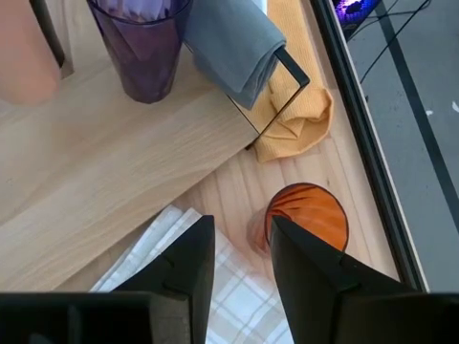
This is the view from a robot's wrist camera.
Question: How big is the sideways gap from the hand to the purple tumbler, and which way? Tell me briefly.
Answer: About 2.7 inches to the left, I think.

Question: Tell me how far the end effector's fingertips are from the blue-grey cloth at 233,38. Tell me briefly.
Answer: 8.7 inches.

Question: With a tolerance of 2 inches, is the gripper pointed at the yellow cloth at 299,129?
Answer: no

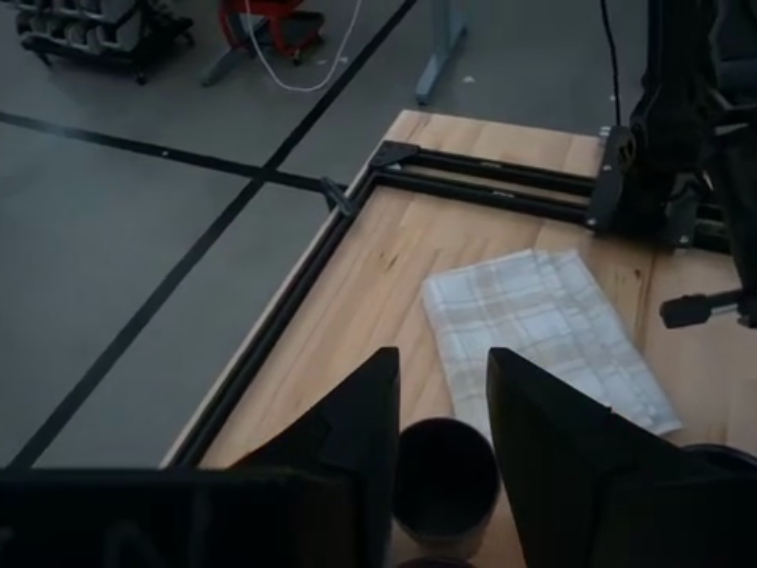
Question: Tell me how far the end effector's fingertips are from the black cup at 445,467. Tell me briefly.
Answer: 10.9 inches.

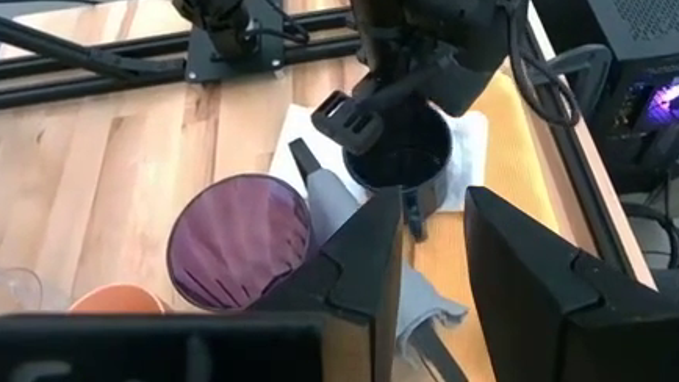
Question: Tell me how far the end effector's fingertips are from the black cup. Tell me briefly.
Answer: 15.0 inches.

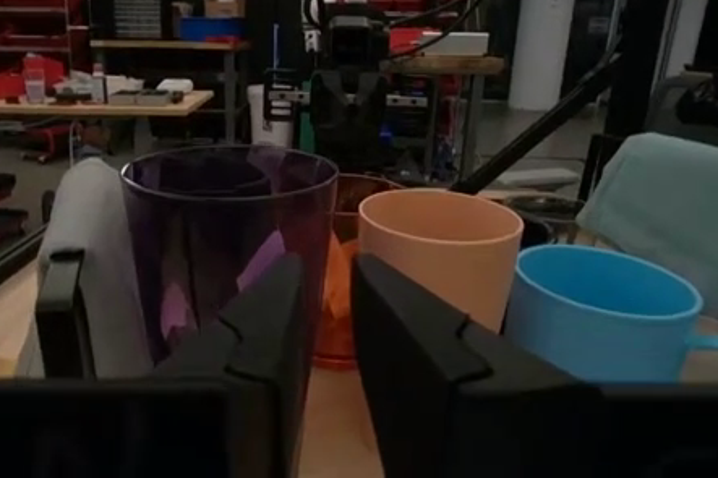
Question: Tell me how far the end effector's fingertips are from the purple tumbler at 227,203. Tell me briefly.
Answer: 3.0 inches.

